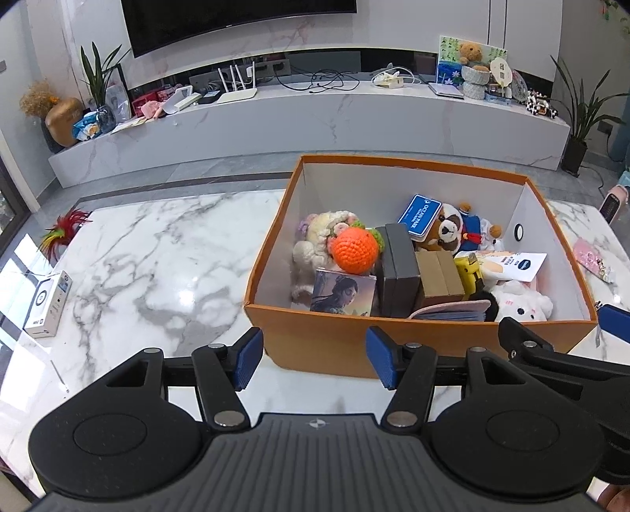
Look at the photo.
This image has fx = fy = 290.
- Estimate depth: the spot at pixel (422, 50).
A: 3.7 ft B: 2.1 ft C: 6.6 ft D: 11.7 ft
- A
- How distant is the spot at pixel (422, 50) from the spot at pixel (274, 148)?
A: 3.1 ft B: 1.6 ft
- A
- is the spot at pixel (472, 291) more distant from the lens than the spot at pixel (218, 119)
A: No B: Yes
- A
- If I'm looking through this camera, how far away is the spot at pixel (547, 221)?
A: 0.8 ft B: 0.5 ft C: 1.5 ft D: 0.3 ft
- A
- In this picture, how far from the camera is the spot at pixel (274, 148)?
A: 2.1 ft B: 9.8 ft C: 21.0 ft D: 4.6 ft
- D
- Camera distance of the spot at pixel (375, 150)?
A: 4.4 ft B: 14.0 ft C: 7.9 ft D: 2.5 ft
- A
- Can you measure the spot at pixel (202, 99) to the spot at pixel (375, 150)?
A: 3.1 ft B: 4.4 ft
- A
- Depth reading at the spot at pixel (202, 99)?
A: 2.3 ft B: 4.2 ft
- B
